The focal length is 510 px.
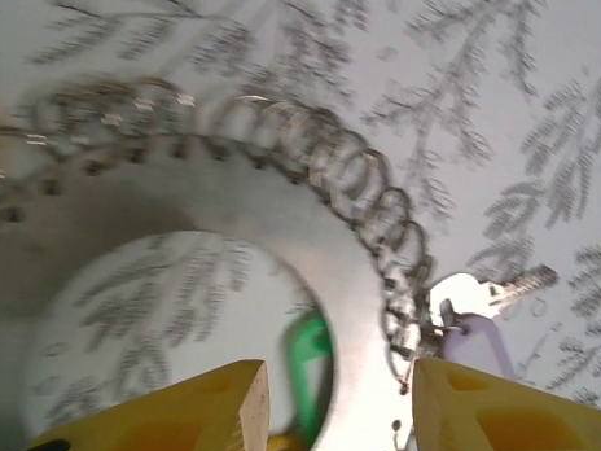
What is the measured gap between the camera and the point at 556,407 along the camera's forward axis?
70 millimetres

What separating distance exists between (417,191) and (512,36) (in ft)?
0.21

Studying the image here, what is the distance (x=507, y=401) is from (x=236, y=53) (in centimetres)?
11.6

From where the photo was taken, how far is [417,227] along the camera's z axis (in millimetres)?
167

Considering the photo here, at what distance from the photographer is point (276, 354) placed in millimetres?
162

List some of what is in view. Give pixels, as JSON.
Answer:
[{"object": "large grey metal keyring", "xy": [172, 223]}]

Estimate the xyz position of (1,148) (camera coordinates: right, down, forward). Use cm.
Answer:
(-7.9, -2.0, 13.6)

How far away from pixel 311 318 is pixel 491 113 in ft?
0.30

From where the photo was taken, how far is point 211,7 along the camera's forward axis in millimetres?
142

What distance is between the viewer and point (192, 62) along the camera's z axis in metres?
0.14

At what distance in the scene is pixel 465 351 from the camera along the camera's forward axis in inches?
6.99

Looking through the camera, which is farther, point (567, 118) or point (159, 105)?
point (567, 118)

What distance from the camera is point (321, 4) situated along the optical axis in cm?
14.9

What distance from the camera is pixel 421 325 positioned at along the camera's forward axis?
6.76 inches

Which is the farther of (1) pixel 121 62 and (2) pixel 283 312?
(2) pixel 283 312

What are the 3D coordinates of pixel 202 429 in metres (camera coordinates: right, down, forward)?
(-0.013, 0.027, 0.070)

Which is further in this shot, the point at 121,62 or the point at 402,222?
the point at 402,222

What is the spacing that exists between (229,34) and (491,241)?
4.36 inches
